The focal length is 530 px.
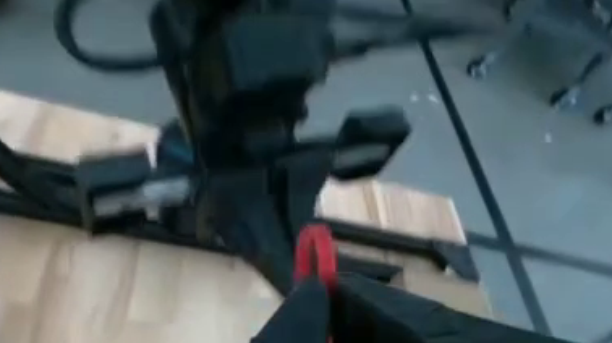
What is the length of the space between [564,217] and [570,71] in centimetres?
162.8

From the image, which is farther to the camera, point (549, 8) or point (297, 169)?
point (549, 8)

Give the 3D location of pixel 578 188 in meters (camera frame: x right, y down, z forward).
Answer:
(1.281, 0.084, 2.533)

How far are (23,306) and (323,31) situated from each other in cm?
38.3

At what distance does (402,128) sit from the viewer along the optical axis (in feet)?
1.01

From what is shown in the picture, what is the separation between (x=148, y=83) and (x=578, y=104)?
2.58 metres

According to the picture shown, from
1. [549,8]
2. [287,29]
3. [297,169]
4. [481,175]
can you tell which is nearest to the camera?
[287,29]

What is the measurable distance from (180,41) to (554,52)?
3926 mm

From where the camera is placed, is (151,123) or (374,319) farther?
(151,123)

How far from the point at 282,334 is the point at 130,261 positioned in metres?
0.49

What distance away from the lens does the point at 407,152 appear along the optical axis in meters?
2.20

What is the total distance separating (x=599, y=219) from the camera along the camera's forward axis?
241.3cm

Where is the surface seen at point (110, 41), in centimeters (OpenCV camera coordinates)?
(-77.0, -51.2, 205.3)

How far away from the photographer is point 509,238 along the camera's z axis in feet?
6.71

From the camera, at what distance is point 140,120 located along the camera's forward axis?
5.713ft

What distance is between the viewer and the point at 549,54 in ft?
12.01

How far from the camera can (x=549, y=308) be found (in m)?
1.85

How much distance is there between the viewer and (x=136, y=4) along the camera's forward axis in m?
2.31

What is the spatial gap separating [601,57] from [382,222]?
2.94 meters

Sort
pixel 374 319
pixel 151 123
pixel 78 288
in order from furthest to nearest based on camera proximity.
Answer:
pixel 151 123 > pixel 78 288 > pixel 374 319

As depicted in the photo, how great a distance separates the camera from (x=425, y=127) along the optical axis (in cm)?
239.9

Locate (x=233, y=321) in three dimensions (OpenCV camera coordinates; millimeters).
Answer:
(-74, 154, 528)

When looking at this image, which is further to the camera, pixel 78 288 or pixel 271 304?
pixel 271 304
